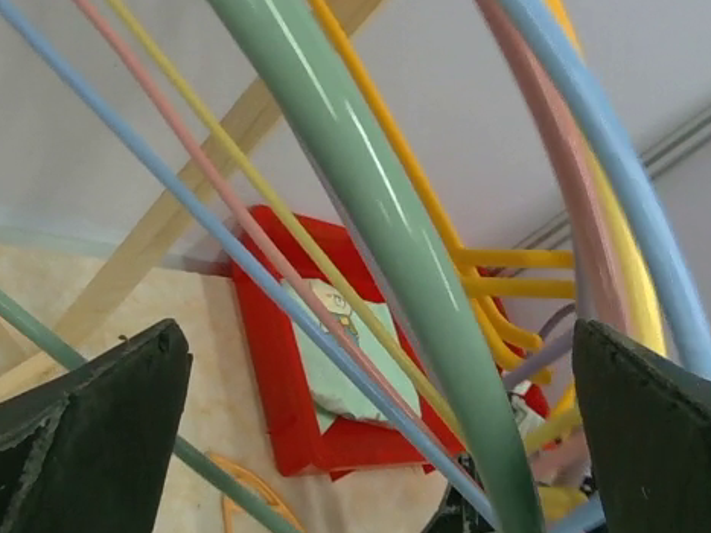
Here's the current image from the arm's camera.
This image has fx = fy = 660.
- Range to the spot at <172, 11>?
- That's 495 millimeters.
- In this image, is the spot at <311, 188> over 930 millimeters away from the camera? Reply YES or NO.
- NO
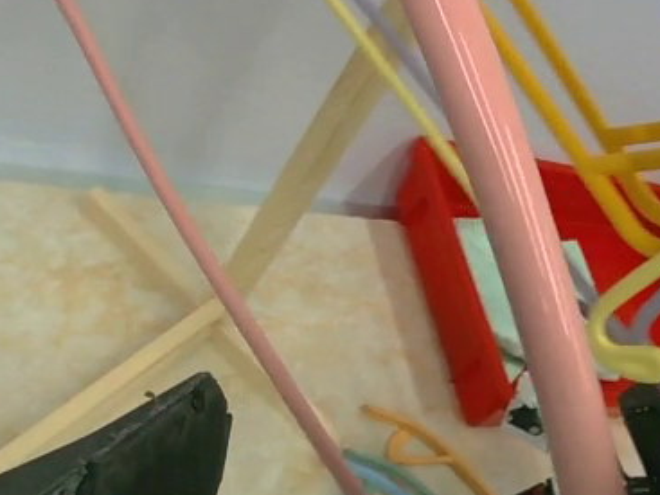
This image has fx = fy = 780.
- Range to the spot at <20, 152>?
- That's 647 millimeters.
- In this image, is the spot at <155, 83> over 1000 millimeters away from the camera? Reply YES or NO.
- NO
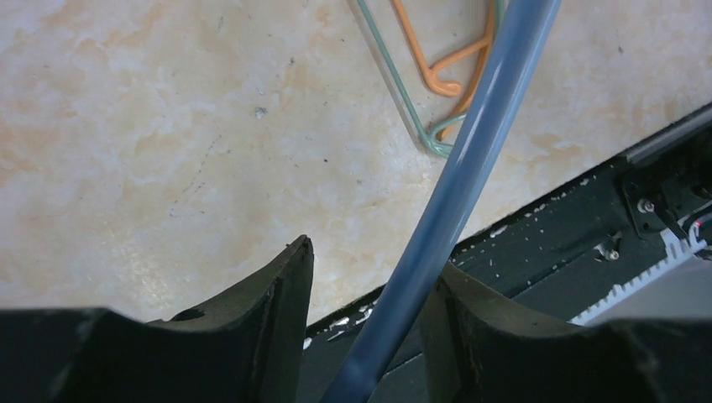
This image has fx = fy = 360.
- Range to the spot at <435, 70>?
- That's 281 millimeters.
- In this image, is the spot at <477, 325> over 130 millimeters away from the camera? Reply YES or NO.
- NO
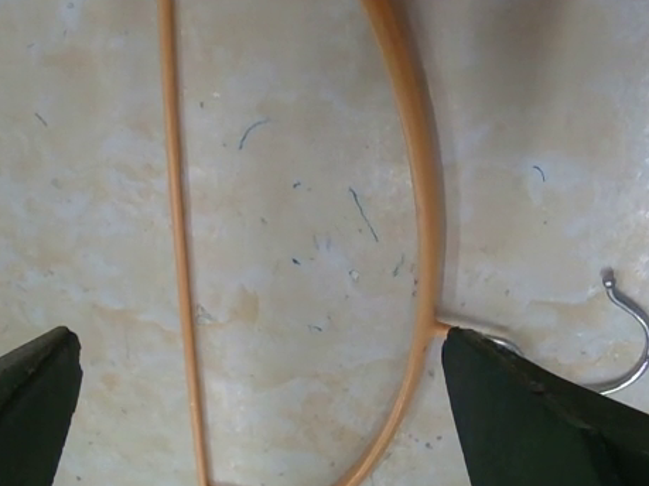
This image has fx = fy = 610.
- Range to the spot at <67, 305>?
- That's 320 millimeters.
- In this image, is the spot at <116, 375> over 200 millimeters away from the camera? Reply YES or NO.
- YES
